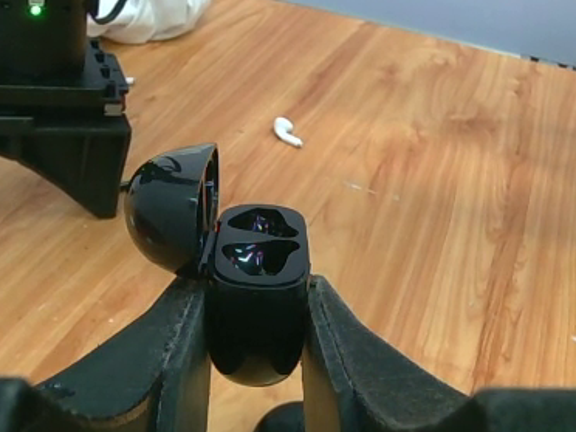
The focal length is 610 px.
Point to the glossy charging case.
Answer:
[254, 308]

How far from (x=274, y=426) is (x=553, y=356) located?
0.552 ft

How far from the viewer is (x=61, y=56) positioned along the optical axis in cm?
30.9

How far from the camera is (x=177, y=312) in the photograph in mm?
109

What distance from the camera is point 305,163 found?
45.7 cm

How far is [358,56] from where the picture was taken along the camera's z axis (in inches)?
23.77

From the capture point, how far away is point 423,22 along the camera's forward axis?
746mm

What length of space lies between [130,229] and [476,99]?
49.2 cm

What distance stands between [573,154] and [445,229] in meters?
0.165

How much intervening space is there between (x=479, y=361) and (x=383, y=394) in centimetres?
27.8

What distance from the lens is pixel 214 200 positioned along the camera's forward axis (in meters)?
0.135

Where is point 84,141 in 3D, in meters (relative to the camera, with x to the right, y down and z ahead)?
(-0.116, -0.042, 0.338)

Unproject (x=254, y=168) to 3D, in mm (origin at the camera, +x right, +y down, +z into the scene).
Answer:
(-25, -36, 448)

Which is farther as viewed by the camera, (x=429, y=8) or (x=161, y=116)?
(x=429, y=8)

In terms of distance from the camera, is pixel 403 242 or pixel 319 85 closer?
pixel 403 242

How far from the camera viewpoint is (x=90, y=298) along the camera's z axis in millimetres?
339

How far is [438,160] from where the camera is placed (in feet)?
1.562

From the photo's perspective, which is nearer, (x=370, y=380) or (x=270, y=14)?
(x=370, y=380)
